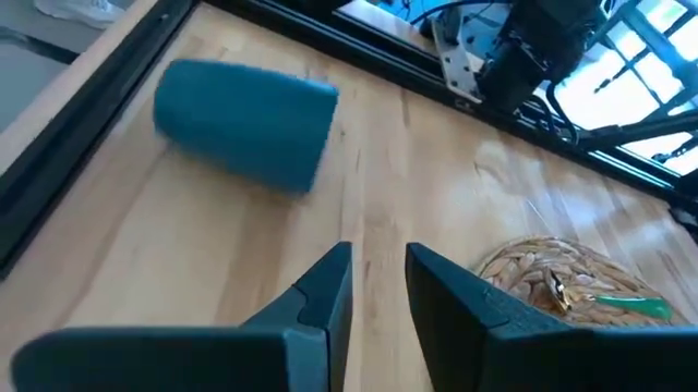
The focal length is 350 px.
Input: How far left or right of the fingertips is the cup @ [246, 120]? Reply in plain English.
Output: Just about 0.072 m left.
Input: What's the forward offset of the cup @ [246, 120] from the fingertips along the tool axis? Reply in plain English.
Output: Close to 0.111 m.
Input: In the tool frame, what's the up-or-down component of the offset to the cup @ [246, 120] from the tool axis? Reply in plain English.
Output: Offset is 0.029 m up.
